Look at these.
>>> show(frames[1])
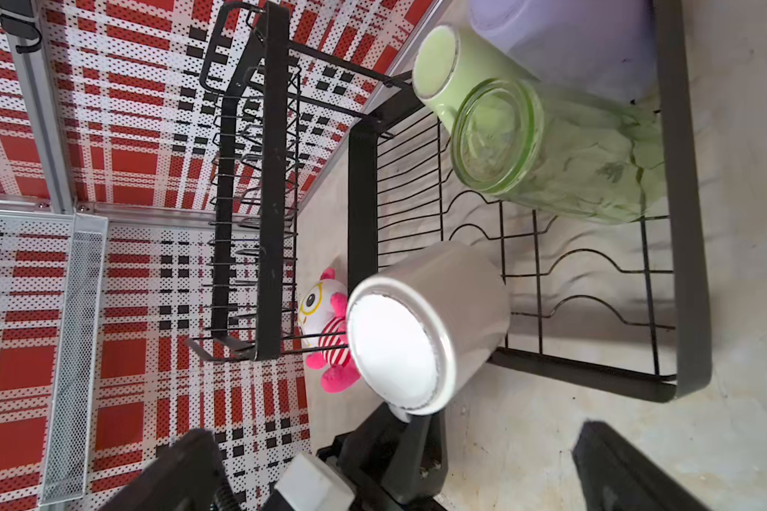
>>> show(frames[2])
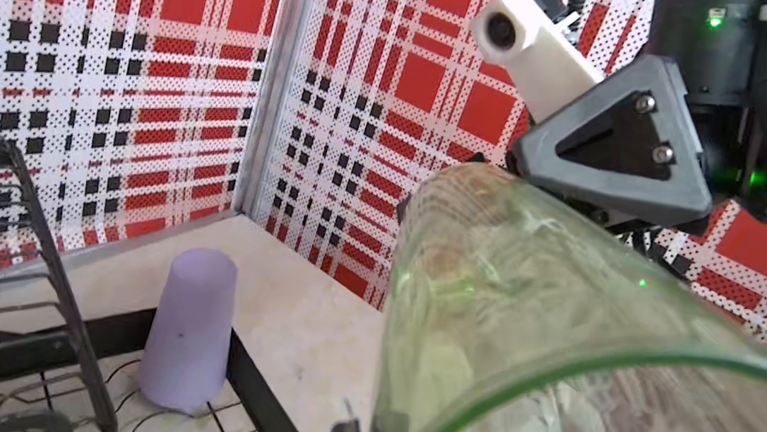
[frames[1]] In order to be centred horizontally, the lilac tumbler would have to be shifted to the left.
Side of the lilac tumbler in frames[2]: left.
